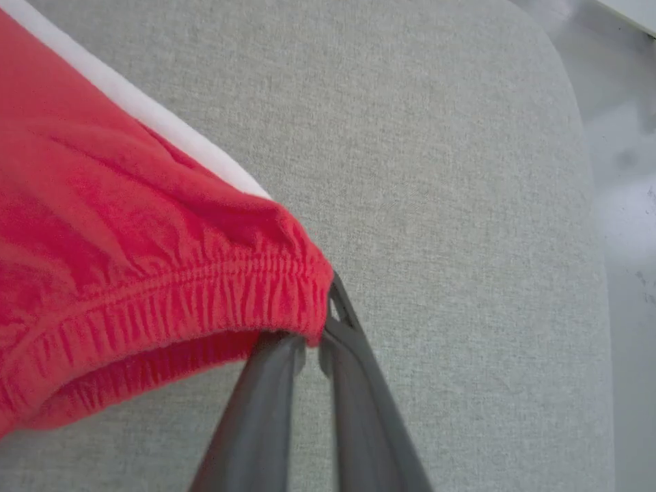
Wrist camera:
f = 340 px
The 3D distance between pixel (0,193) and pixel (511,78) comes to 0.282 metres.
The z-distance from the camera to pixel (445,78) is 0.206 metres.
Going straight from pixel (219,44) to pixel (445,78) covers 0.133 metres.
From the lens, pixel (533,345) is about 0.192 metres away.
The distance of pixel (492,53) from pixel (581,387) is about 0.216 metres.
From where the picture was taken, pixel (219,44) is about 0.152 metres away.
